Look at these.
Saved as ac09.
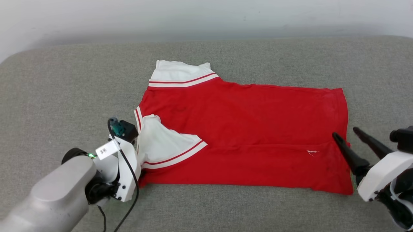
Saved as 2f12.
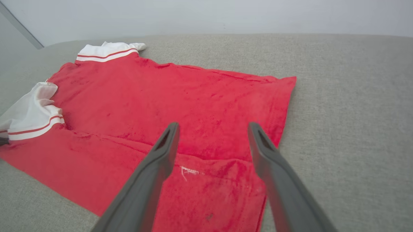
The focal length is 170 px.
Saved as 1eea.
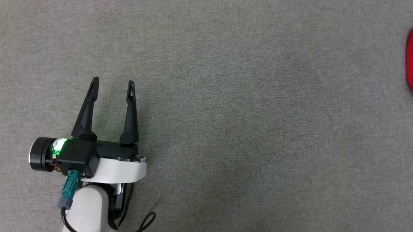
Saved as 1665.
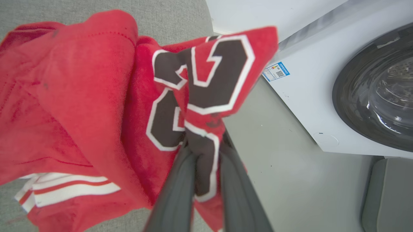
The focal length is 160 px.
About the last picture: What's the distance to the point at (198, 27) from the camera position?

23.5 cm.

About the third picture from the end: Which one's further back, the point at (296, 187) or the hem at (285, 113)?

The hem at (285, 113).

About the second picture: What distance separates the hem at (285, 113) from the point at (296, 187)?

13.7 cm.

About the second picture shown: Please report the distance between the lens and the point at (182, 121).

22.4 cm.

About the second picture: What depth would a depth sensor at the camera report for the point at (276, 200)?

6.7 cm.

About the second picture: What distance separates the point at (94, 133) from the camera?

24.2 cm.

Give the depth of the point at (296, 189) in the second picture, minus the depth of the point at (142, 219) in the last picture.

-8.7 cm.

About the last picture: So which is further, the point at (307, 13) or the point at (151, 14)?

The point at (307, 13).

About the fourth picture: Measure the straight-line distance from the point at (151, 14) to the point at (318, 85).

62.1 cm.

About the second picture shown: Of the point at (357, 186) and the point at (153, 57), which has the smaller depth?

The point at (357, 186).

